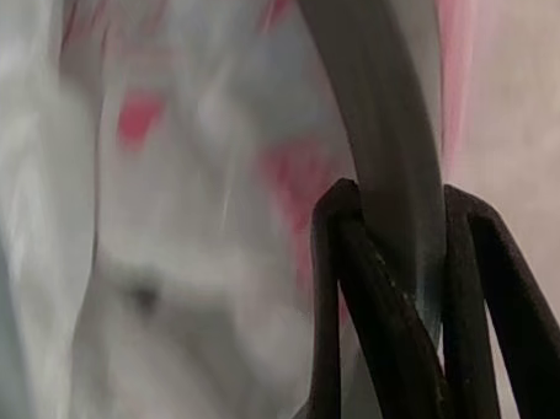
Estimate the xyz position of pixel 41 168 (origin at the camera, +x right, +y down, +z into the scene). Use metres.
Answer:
(-0.060, -0.010, 0.209)

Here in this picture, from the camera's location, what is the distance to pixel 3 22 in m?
0.21

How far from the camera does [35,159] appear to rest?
210 millimetres

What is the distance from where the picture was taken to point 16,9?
8.38 inches

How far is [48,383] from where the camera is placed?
207 mm

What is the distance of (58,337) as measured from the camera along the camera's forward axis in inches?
8.16

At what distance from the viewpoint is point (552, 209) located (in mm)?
484

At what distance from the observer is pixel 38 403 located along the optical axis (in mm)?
207

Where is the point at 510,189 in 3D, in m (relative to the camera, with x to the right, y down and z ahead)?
(0.141, -0.012, 0.475)

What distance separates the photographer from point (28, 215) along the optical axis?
0.21 metres

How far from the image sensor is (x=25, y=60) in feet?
0.69
